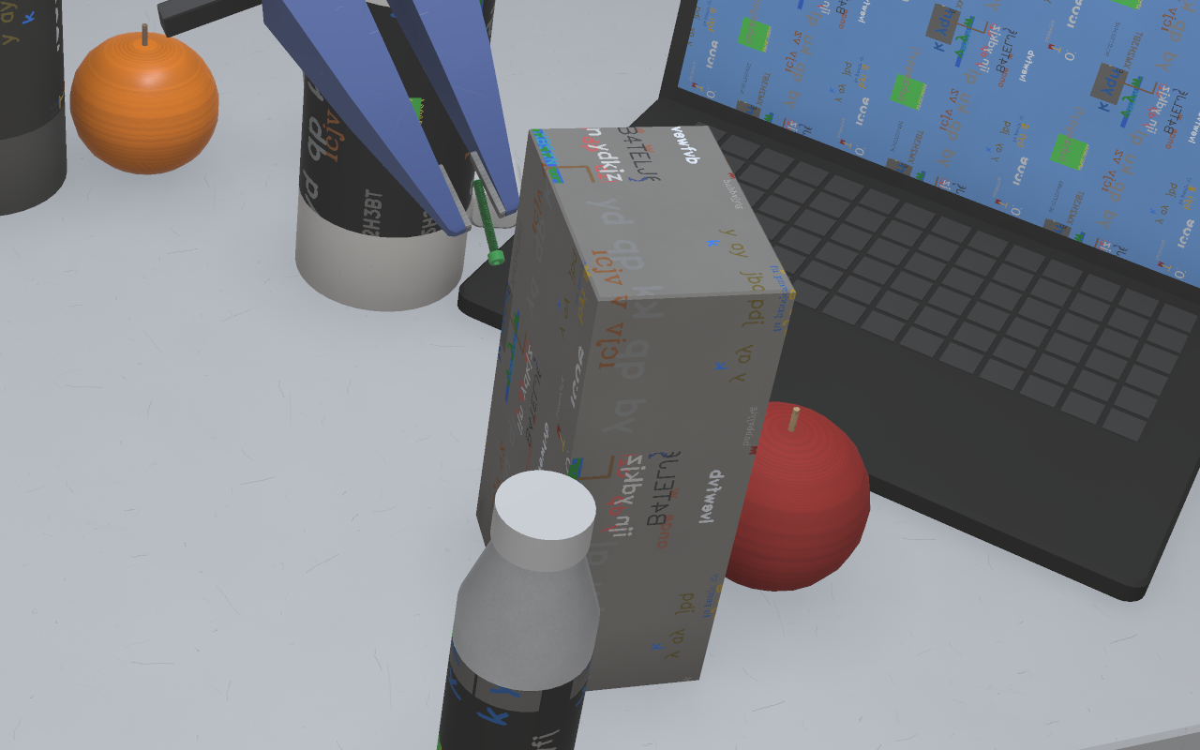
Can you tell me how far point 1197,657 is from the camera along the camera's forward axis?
2.550ft

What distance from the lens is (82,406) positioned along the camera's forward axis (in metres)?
0.800

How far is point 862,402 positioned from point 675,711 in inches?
7.61

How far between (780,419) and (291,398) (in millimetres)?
209

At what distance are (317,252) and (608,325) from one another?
290 millimetres

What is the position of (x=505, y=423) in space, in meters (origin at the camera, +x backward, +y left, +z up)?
(-0.725, 0.034, -0.018)

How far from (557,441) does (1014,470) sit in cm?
25.7

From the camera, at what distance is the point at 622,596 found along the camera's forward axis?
0.690 meters

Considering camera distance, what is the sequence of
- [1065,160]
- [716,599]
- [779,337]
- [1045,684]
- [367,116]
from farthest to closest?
1. [1065,160]
2. [1045,684]
3. [716,599]
4. [779,337]
5. [367,116]

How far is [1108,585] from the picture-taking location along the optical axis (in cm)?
79.3

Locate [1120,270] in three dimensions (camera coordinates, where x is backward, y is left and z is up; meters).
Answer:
(-0.957, -0.250, 0.050)

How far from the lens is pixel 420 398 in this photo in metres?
0.833

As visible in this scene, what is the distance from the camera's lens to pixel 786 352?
87.3 centimetres

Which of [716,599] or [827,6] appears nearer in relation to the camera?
[716,599]

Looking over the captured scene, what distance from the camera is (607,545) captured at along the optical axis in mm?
671

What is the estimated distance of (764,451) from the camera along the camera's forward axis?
2.410ft

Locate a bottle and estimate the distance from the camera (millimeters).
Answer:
(524,622), 591 millimeters

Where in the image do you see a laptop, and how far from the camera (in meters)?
(973, 250), 0.956 meters

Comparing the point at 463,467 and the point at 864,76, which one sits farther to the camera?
the point at 864,76
